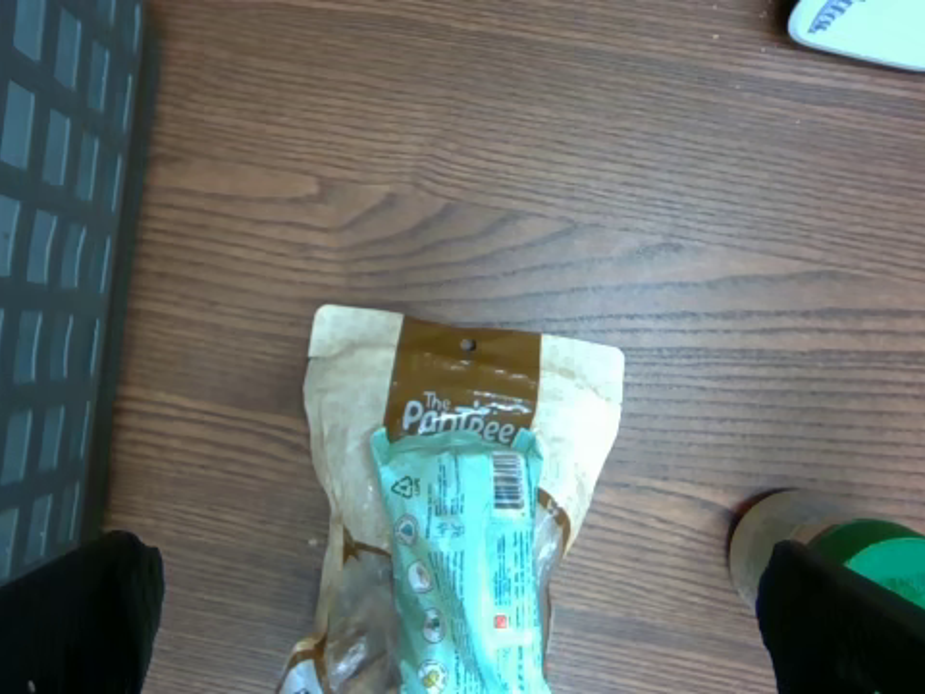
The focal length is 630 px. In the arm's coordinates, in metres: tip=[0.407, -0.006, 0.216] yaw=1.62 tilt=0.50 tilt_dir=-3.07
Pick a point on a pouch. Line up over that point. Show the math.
Pouch: at (471, 386)
Going straight down, the gripper lands at: (453, 442)
Offset right in the picture ≈ 0.008 m
Offset up in the picture ≈ 0.024 m
Picture right, in the arm's axes = (cos(yaw), sin(yaw)) = (cos(1.62), sin(1.62)) = (-0.049, 0.999)
Picture up, in the arm's axes = (-sin(yaw), cos(yaw)) = (-0.999, -0.049)
Move = offset right × picture right + offset up × picture up = 0.008 × (-0.049, 0.999) + 0.024 × (-0.999, -0.049) = (-0.024, 0.007) m
Target = tip + move = (0.407, -0.006) + (-0.024, 0.007) = (0.383, 0.001) m
Distance to move = √((-0.024)² + 0.007²) = 0.025 m
Lined up before moving (within 0.02 m)? 0.025 ≥ 0.02, so no
